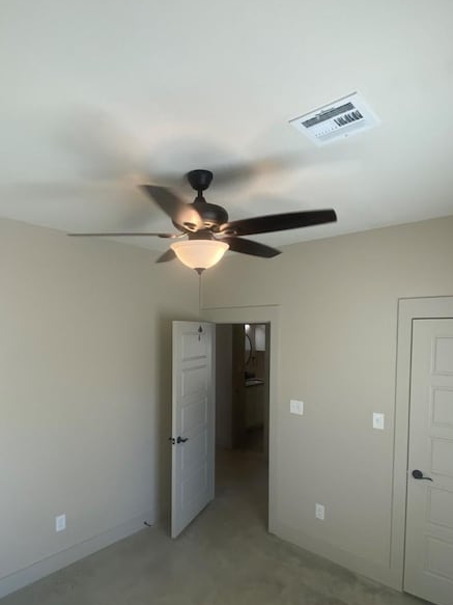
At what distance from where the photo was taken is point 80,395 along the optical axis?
3.04m

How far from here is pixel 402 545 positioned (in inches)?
109

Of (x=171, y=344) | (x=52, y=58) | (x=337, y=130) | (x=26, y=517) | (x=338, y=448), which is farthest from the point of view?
(x=171, y=344)

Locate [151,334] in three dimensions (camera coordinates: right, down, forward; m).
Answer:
(-0.75, 0.34, 3.69)

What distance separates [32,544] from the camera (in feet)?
8.63

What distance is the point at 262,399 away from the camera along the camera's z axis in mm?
7120

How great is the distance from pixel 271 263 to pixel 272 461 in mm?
1889

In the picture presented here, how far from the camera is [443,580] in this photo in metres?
2.58

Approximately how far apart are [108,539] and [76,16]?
11.8ft

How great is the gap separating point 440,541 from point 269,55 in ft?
10.3

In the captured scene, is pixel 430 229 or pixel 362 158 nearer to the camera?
pixel 362 158

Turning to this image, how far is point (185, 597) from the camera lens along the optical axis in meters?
2.52

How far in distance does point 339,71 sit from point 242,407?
557 cm

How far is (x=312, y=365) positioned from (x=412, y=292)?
0.98 m

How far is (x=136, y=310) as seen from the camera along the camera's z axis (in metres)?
3.56

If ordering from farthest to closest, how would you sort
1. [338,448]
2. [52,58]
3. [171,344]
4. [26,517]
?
[171,344]
[338,448]
[26,517]
[52,58]

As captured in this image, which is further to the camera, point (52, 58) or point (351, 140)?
point (351, 140)

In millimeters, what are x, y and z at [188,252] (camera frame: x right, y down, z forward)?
(-182, -214, 1764)

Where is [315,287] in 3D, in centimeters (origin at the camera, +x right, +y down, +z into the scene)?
(76, -10, 340)

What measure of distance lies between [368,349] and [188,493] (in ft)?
7.19

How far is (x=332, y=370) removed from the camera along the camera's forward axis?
324cm

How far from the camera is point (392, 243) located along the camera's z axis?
9.98 ft

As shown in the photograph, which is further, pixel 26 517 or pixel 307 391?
pixel 307 391
